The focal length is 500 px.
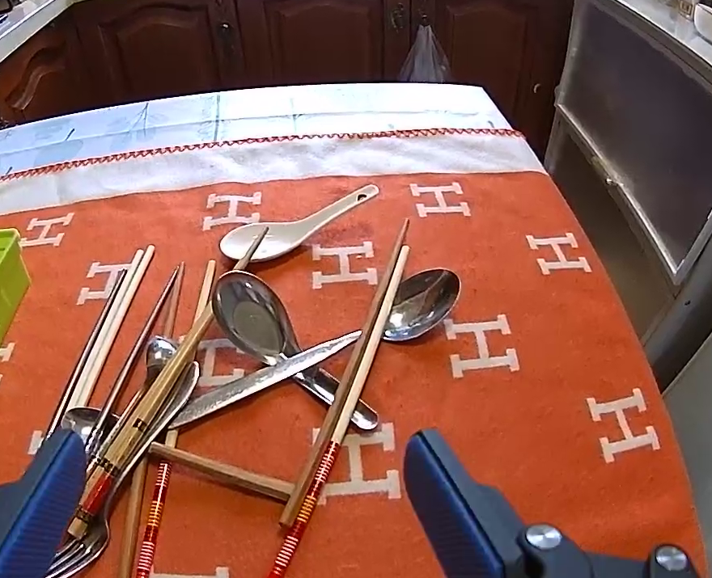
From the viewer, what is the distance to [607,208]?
91.3 centimetres

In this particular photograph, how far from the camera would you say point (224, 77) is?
99.0cm

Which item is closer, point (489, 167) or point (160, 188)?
point (160, 188)

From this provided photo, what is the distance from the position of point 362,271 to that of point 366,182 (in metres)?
0.107

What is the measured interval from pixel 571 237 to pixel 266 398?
0.924 feet

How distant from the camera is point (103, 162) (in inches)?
17.57

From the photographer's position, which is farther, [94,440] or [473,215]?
[473,215]

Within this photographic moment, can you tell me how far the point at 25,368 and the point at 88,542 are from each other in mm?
140

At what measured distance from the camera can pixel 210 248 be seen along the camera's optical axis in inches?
14.29

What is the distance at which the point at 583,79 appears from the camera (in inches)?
36.14

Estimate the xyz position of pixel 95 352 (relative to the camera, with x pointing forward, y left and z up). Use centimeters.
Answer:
(28.8, 16.8, -4.1)

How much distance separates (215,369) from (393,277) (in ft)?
0.425

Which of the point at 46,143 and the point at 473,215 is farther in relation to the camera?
the point at 46,143

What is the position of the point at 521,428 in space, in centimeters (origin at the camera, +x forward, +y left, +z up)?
(27.4, -10.1, -8.0)

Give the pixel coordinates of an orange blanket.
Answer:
(487, 474)

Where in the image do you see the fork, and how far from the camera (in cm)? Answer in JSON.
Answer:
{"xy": [74, 554], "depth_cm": 20.0}

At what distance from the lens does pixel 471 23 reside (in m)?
0.949

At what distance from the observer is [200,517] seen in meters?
0.228

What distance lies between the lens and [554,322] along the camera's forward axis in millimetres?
329
